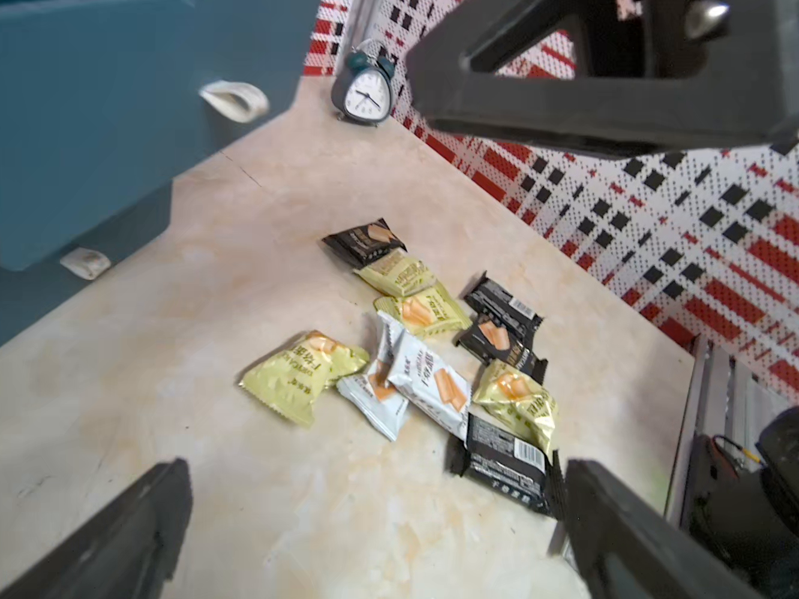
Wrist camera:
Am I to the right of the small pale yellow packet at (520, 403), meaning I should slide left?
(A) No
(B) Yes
(A)

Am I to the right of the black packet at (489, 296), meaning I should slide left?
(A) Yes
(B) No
(B)

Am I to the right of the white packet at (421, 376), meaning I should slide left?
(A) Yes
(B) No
(B)

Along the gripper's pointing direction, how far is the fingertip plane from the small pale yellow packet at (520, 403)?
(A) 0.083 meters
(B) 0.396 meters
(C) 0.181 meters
(C)

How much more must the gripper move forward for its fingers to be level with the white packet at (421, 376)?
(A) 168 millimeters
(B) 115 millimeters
(A)

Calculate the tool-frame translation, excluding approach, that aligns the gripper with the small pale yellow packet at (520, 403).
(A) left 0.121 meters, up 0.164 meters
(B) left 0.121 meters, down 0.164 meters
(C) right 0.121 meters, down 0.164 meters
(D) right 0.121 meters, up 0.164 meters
(C)

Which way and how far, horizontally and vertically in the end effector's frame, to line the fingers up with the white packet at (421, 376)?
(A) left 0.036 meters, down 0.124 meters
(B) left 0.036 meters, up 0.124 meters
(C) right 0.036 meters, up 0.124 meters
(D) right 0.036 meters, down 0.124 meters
(D)

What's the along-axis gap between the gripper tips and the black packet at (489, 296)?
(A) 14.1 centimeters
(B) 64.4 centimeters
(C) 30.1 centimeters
(C)

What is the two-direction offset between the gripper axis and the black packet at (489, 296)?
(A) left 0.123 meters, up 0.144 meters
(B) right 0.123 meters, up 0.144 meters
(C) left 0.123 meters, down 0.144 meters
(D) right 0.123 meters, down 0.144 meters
(D)

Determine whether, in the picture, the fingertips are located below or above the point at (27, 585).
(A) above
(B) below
(A)

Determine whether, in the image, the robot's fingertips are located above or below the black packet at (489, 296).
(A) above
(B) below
(B)

